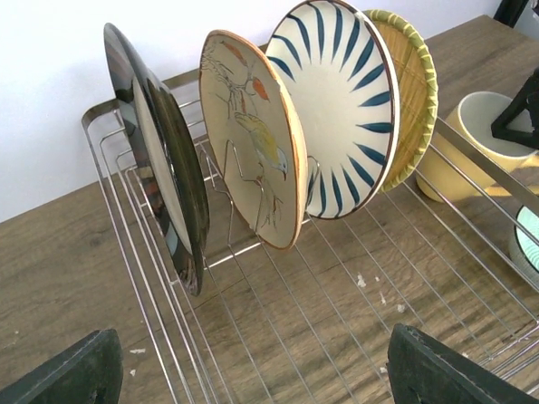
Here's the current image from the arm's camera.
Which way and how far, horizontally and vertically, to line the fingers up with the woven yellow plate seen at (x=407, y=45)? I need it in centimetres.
Right: 13.1 cm, then up: 8.1 cm.
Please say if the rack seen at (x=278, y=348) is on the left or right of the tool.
Right.
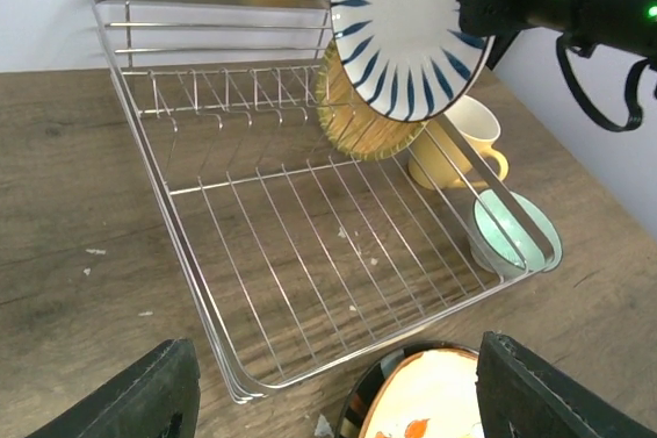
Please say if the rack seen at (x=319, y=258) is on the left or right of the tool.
Left.
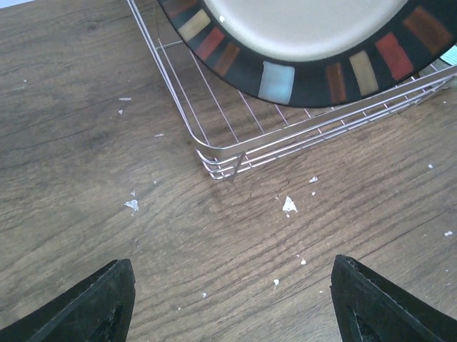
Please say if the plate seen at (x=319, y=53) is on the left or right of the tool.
Right.
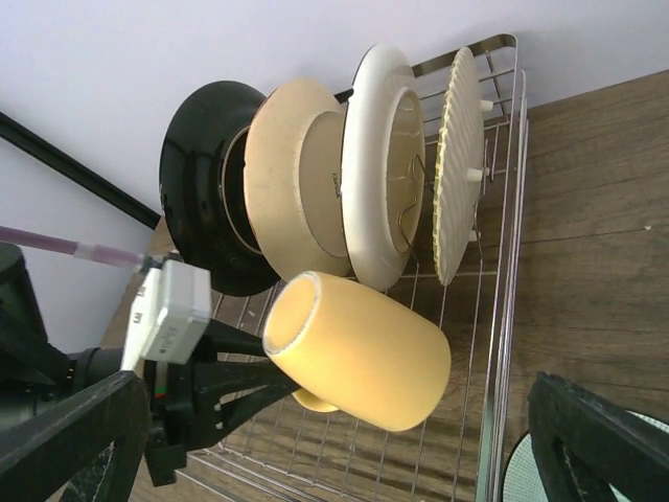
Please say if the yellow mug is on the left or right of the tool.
Right.
